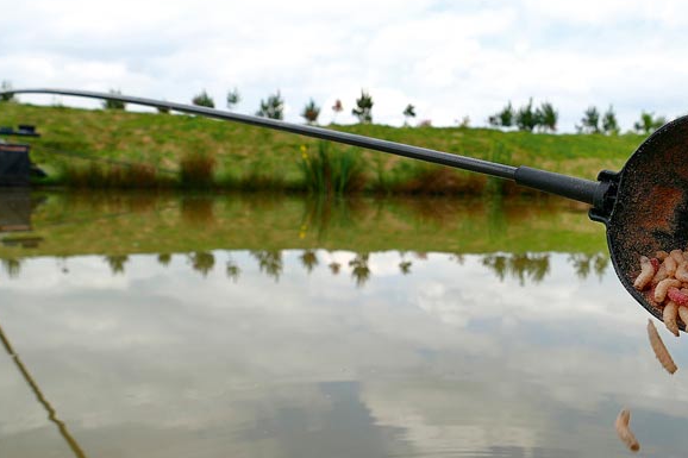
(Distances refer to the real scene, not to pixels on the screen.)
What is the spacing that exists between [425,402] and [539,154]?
34.5 feet

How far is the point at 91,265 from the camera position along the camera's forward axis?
12.5ft

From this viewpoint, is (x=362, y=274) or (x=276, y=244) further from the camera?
(x=276, y=244)

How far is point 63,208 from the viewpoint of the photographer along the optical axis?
707 cm

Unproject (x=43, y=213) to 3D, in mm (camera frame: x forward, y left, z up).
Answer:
(6501, 2398, 120)

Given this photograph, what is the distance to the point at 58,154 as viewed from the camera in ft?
33.3

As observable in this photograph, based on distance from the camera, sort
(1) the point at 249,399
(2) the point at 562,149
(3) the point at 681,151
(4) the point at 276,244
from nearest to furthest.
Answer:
(3) the point at 681,151 → (1) the point at 249,399 → (4) the point at 276,244 → (2) the point at 562,149

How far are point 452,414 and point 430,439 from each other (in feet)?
0.51

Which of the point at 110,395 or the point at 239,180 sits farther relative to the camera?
the point at 239,180

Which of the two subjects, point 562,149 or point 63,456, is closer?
point 63,456

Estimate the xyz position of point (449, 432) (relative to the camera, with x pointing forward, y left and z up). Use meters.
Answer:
(1.78, -0.24, -0.46)

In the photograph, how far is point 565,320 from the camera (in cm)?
284

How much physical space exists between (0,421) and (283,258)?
7.93 feet

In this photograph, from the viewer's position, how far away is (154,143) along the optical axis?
35.8 feet

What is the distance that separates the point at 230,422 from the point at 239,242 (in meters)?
3.09

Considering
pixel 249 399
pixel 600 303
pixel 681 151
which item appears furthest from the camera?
pixel 600 303

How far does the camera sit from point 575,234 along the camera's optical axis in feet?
20.6

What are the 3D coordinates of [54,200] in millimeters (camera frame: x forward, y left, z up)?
(8129, 2891, 281)

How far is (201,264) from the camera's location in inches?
155

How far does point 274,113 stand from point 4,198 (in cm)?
538

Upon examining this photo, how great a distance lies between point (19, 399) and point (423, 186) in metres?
9.04

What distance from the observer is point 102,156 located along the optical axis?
10.3 meters

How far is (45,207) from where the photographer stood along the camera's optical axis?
7.14m
